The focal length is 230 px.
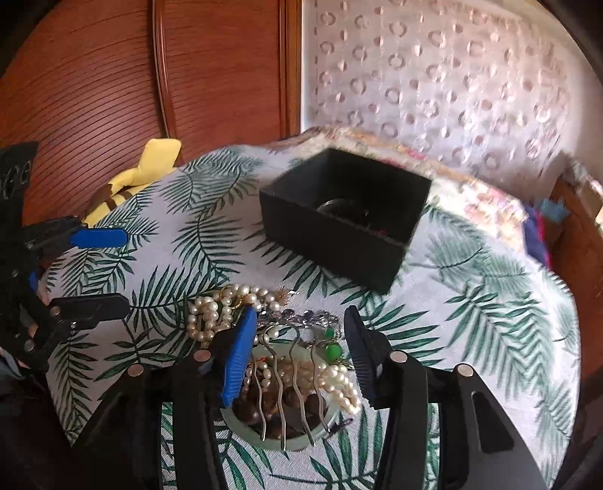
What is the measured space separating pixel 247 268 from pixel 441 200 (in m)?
0.895

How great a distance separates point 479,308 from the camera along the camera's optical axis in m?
0.161

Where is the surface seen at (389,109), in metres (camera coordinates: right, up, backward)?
(0.742, 1.207, -1.554)

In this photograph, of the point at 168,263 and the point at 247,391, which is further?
the point at 168,263

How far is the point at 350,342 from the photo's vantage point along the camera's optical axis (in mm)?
101

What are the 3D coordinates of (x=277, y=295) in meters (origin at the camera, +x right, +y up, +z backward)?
(-0.017, -0.032, -0.177)

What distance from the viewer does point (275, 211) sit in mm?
189

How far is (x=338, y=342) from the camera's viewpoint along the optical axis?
15.2cm

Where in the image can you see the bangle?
[219, 309]

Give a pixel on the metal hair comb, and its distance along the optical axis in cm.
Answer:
(279, 380), 11.3 cm

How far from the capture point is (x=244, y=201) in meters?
0.275

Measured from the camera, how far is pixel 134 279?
191 millimetres

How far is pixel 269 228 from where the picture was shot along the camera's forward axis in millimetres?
213

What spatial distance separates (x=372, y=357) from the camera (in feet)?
0.251

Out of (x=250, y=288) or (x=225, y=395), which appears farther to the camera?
(x=250, y=288)

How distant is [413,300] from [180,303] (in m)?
0.196

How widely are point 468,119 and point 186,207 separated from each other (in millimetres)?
1968

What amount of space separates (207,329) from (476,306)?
226mm

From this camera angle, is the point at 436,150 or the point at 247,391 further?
the point at 436,150
